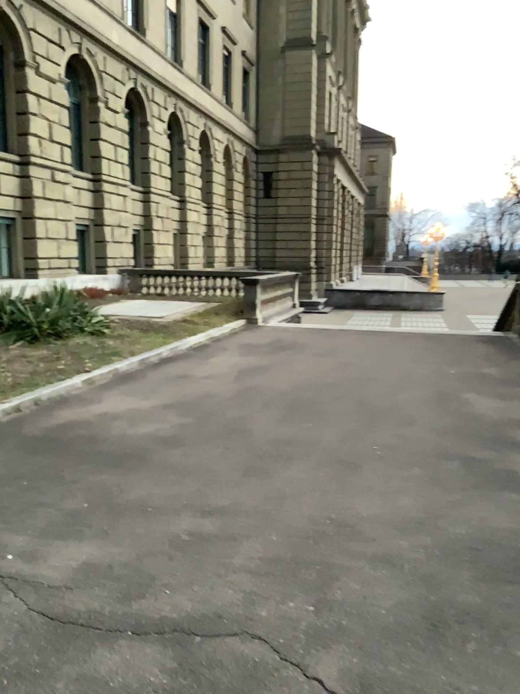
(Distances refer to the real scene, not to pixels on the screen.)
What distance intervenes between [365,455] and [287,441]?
0.67 metres

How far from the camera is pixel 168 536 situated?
3.17 meters

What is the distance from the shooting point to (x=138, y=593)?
2.64 meters

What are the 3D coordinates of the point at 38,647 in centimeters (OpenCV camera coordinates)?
(-86, 121, 226)

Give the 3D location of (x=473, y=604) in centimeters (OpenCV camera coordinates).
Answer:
(100, 123, 268)

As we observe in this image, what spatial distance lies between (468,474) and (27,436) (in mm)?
3516

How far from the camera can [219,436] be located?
4.92 m

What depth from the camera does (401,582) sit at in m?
2.83

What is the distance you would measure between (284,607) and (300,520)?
0.88 metres

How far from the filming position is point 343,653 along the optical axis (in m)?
2.31

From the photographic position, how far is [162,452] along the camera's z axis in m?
4.46

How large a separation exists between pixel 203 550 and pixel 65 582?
0.70m

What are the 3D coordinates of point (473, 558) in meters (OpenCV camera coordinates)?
(1.15, 1.17, 3.09)

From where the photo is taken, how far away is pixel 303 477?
163 inches

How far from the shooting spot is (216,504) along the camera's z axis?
361 cm

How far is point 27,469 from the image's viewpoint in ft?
13.4
